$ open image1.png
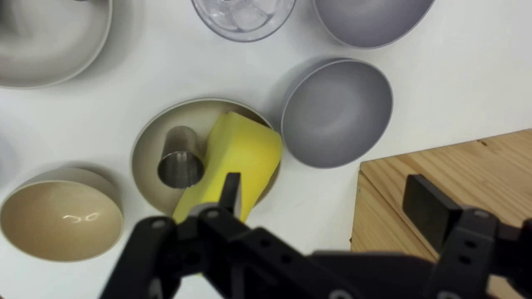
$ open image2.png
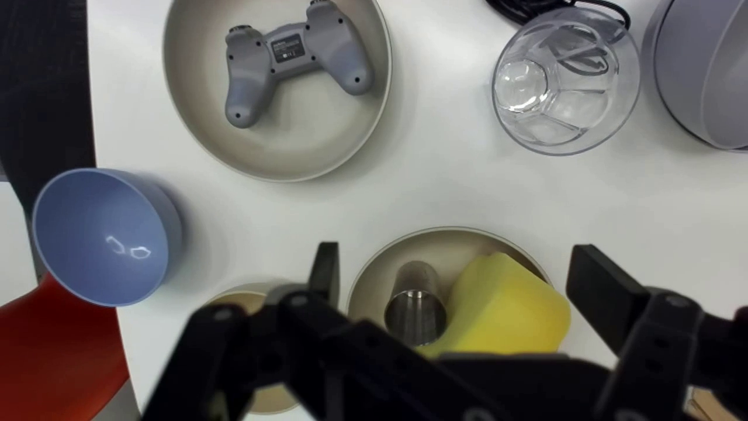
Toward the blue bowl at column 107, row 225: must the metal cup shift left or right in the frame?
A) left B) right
A
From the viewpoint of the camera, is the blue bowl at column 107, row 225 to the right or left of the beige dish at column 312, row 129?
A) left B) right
A
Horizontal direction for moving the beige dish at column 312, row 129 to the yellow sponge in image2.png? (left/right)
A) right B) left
A
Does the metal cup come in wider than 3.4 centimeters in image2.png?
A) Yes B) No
A
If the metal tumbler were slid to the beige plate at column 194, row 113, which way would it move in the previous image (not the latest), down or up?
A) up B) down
A
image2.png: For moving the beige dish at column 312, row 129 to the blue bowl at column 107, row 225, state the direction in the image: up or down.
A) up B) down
B
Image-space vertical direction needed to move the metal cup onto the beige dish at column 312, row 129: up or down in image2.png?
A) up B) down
A
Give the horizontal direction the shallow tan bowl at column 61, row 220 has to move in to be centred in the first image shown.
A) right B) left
A
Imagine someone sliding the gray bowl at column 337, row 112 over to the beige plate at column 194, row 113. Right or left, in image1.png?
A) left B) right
A
